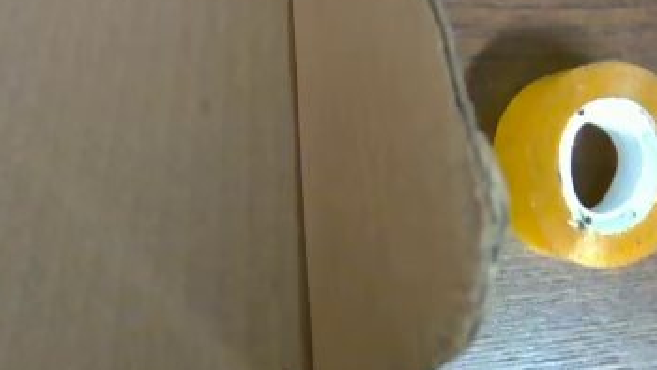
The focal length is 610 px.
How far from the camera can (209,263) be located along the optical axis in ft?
0.54

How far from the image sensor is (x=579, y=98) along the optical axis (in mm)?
175

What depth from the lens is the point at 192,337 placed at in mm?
163

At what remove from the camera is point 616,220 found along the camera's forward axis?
18.0cm

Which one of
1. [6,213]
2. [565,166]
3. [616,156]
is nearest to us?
[6,213]

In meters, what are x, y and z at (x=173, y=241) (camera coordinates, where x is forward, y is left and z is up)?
(0.163, 0.042, -0.015)

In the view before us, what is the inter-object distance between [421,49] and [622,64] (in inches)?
2.19

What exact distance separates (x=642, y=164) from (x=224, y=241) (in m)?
0.12

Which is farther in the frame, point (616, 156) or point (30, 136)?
point (616, 156)

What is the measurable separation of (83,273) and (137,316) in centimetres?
1.8

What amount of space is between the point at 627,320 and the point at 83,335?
0.17 metres

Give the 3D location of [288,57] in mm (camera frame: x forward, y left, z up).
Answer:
(174, 12, 36)

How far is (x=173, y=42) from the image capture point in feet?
0.54

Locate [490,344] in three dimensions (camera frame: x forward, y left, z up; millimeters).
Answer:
(191, -50, -50)

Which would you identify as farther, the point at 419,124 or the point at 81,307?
the point at 419,124

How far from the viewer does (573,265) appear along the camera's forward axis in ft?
0.65

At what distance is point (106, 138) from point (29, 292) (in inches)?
1.79

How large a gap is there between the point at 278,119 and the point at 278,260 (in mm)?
40

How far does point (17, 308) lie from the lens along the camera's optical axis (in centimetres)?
15.3

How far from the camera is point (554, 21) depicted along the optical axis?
0.19m

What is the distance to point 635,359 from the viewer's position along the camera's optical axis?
0.20m

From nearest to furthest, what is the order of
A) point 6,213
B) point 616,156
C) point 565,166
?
point 6,213
point 565,166
point 616,156

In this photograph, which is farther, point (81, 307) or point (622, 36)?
point (622, 36)
